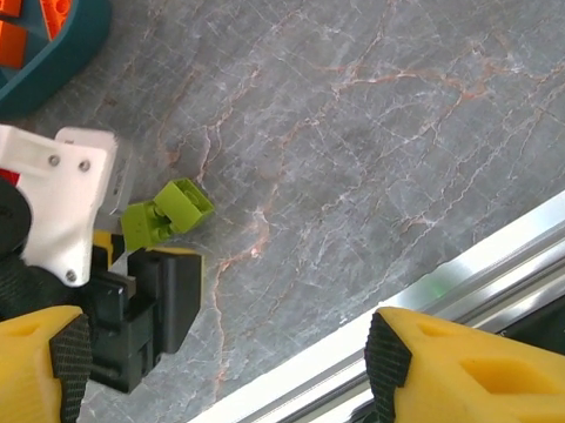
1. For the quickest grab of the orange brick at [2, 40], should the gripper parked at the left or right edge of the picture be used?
Left
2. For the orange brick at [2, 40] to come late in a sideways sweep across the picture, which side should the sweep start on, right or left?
Right
